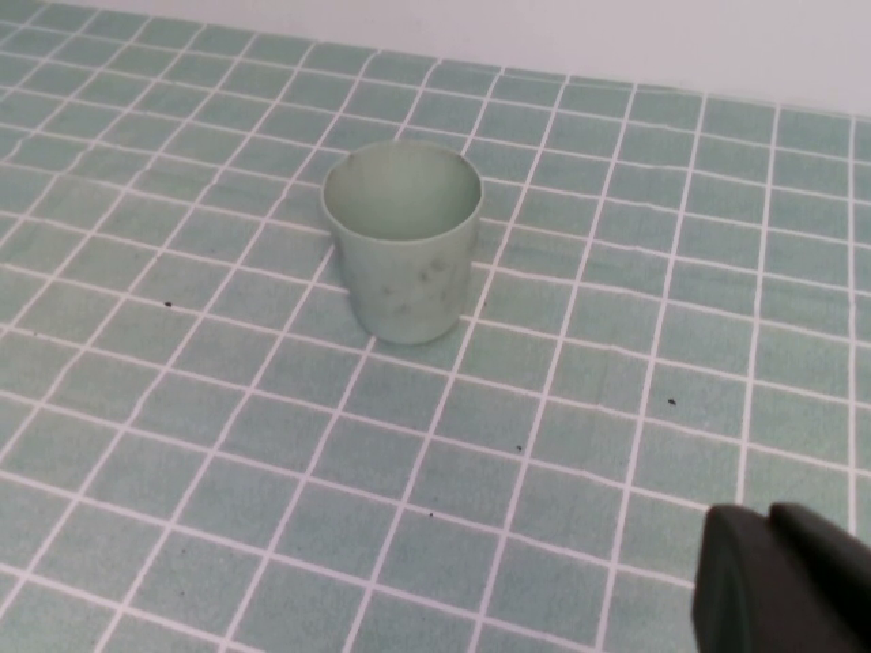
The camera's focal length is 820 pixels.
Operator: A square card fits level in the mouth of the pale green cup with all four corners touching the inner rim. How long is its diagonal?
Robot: about 0.071 metres
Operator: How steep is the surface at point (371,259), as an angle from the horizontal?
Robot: about 83°
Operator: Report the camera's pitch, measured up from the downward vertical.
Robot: about 42°
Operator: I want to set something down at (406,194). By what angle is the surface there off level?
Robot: about 82°
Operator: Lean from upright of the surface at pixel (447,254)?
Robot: about 10°
